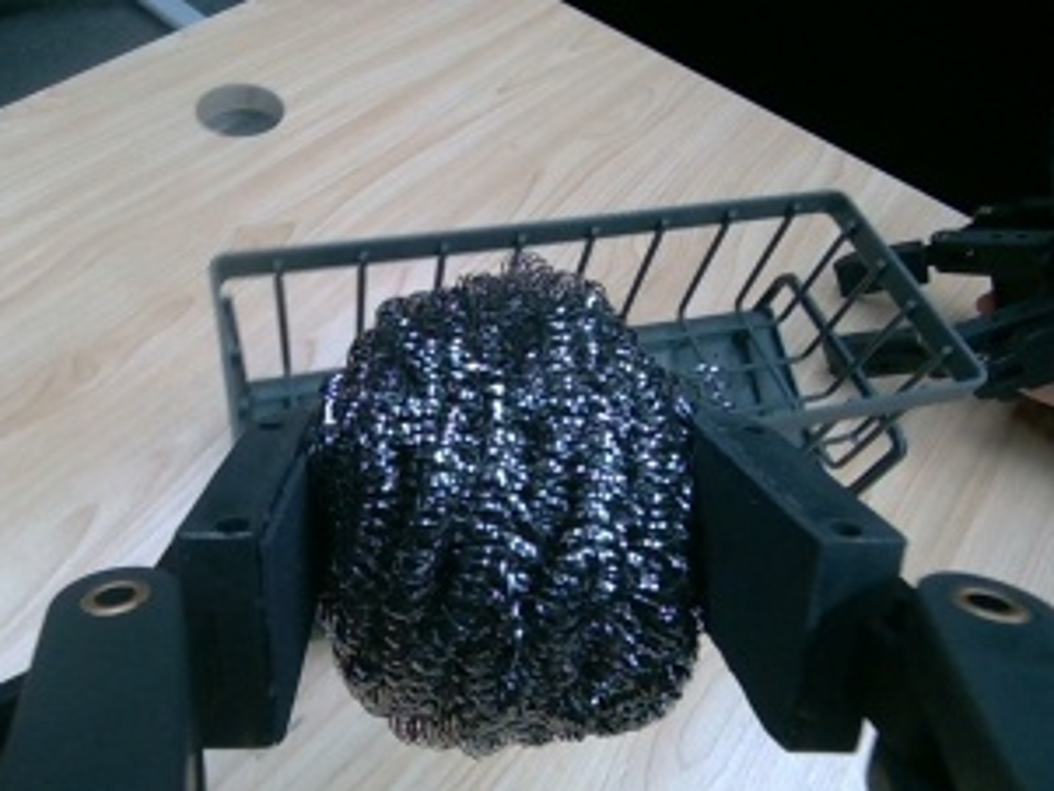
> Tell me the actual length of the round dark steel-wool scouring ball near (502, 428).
61 mm.
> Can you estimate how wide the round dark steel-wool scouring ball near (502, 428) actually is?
43 mm.
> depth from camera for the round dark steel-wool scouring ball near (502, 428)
87 mm.
